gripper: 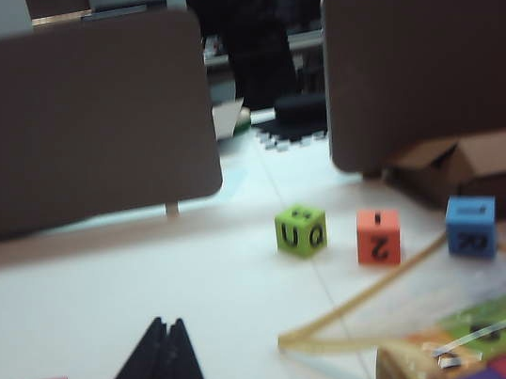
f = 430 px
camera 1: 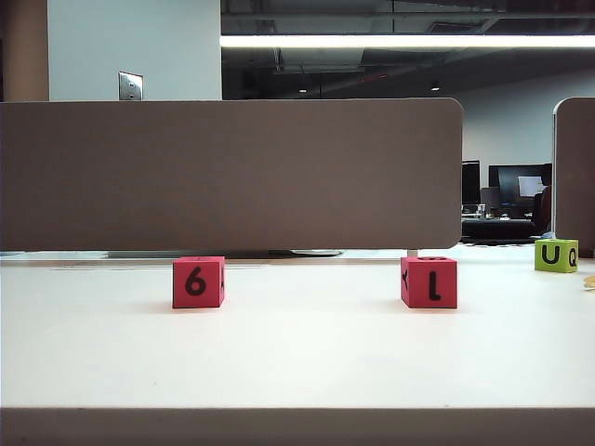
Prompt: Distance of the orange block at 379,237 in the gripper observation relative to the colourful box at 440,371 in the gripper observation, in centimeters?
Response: 24.9

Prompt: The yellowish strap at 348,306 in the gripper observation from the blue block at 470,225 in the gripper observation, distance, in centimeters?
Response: 18.3

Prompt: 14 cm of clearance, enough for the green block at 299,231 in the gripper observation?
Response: Yes.

